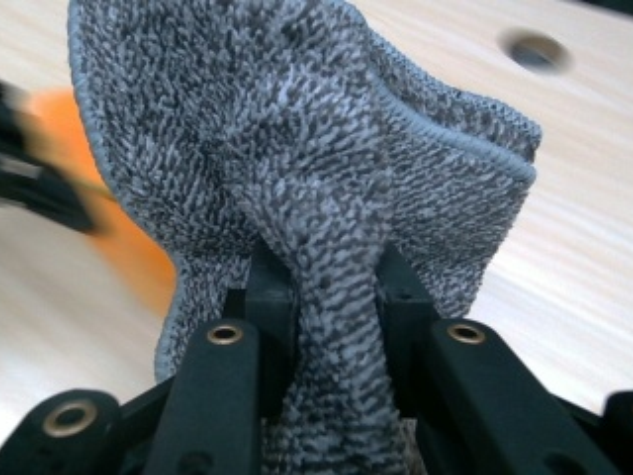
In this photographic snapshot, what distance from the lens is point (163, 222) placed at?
3.64 inches

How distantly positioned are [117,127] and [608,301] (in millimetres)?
272

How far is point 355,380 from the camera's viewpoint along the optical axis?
0.248 ft

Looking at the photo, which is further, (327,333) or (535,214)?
(535,214)

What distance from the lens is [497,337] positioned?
0.073 m

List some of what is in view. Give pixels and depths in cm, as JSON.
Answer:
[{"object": "cloth", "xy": [309, 157], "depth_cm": 7.9}]

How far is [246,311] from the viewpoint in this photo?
0.252 ft

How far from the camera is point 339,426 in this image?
0.077 metres

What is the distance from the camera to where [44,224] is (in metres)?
0.259

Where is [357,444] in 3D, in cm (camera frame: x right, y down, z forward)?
(0.7, 3.6, 7.6)

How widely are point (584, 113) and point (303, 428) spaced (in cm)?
34.7

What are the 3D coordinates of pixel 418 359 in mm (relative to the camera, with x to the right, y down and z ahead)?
(18, 21, 77)

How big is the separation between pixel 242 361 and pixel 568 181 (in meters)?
0.299

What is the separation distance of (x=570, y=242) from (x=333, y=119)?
248 mm

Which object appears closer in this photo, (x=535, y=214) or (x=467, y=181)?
(x=467, y=181)

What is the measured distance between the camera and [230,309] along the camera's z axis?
0.278 ft

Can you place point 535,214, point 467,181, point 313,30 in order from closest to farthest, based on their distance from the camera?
point 313,30
point 467,181
point 535,214

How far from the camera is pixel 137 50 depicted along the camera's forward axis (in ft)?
0.265
